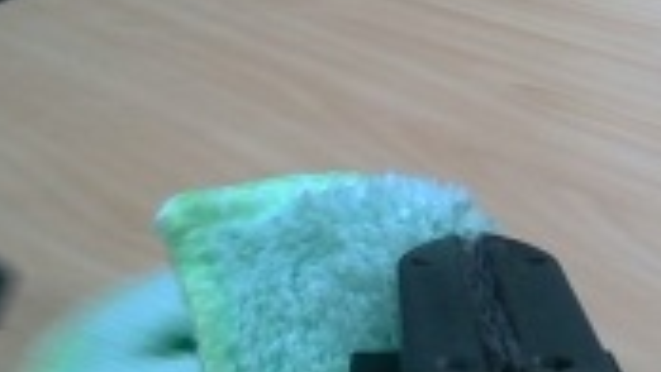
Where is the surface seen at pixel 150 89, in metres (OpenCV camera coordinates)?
(-0.087, -0.046, 0.418)

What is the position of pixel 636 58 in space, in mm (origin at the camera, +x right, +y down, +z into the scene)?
(142, -59, 378)

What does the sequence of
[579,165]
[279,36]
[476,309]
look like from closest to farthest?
[476,309] < [579,165] < [279,36]

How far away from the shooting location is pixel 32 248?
32.5 centimetres

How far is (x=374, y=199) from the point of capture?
0.126m

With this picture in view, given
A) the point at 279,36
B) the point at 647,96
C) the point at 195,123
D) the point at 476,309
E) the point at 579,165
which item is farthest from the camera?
the point at 279,36

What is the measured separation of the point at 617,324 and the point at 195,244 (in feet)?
0.570

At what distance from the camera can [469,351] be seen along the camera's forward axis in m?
0.080

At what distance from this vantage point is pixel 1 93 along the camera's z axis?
43.7 centimetres

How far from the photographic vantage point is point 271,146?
361mm

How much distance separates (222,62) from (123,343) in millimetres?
250

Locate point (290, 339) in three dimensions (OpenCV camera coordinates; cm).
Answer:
(-0.5, 2.2, 11.7)

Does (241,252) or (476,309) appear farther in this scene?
(241,252)

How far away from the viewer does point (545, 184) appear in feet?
1.027

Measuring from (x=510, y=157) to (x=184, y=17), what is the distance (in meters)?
0.232

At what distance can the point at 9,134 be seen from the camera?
1.313ft

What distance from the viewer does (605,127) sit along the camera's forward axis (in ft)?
1.105

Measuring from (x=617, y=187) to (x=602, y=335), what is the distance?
77 mm

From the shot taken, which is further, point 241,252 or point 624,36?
point 624,36

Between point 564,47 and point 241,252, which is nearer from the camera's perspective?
point 241,252

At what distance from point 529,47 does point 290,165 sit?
13.8 cm

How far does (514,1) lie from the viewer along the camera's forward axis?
443 millimetres

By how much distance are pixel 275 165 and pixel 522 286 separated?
10.22 inches
